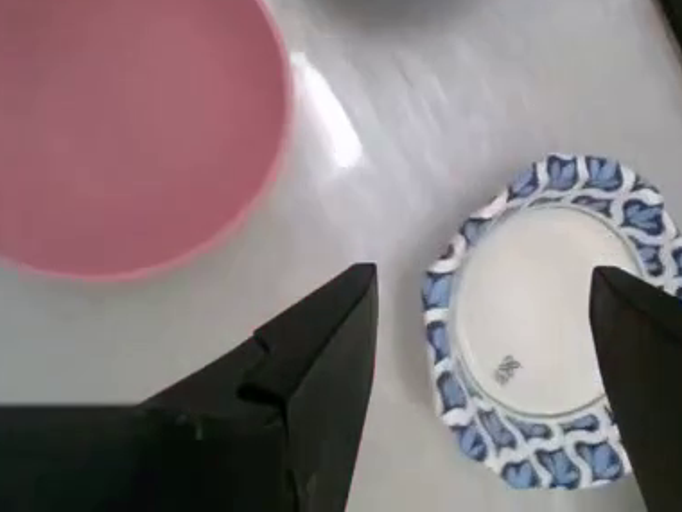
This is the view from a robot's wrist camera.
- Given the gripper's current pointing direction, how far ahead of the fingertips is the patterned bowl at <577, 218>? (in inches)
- about 9.8 inches
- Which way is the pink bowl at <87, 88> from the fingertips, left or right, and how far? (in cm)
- 17.6 centimeters left
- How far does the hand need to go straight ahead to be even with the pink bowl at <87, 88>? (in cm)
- about 18.8 centimeters
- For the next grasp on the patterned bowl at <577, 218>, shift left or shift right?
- right
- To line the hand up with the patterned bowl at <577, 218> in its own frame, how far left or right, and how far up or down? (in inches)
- 3.4 inches right / 3.6 inches down
